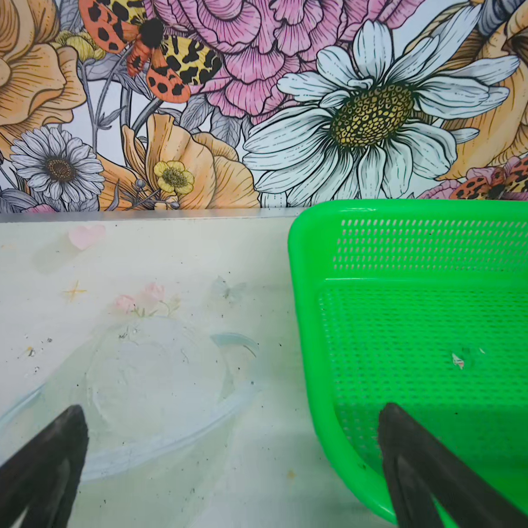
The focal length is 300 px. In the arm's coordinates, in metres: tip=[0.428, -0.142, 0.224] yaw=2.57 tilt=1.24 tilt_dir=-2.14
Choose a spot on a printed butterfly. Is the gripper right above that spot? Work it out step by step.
Printed butterfly: pixel (184, 61)
Going straight down, the gripper lands at: (230, 509)
Offset right in the image ≈ -0.053 m
Offset up in the image ≈ 0.365 m
Image right, in the arm's axes = (cos(yaw), sin(yaw)) = (cos(2.57), sin(2.57)) = (-0.841, 0.541)
Image up, in the arm's axes = (-sin(yaw), cos(yaw)) = (-0.541, -0.841)
Move = offset right × image right + offset up × image up = -0.053 × (-0.841, 0.541) + 0.365 × (-0.541, -0.841) = (-0.153, -0.336) m
Target = tip + move = (0.428, -0.142) + (-0.153, -0.336) = (0.275, -0.478) m
Length of the move = √((-0.153)² + (-0.336)²) = 0.369 m
Lined up (within 0.02 m)? 0.369 ≥ 0.02, so no
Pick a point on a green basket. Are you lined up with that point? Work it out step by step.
Green basket: pixel (483, 314)
Going straight down, the gripper lands at: (230, 509)
Offset right in the image ≈ 0.304 m
Offset up in the image ≈ 0.167 m
Image right, in the arm's axes = (cos(yaw), sin(yaw)) = (cos(2.57), sin(2.57)) = (-0.841, 0.541)
Image up, in the arm's axes = (-sin(yaw), cos(yaw)) = (-0.541, -0.841)
Move = offset right × image right + offset up × image up = 0.304 × (-0.841, 0.541) + 0.167 × (-0.541, -0.841) = (-0.346, 0.024) m
Target = tip + move = (0.428, -0.142) + (-0.346, 0.024) = (0.082, -0.118) m
Length of the move = √((-0.346)² + 0.024²) = 0.347 m
Lined up (within 0.02 m)? 0.347 ≥ 0.02, so no
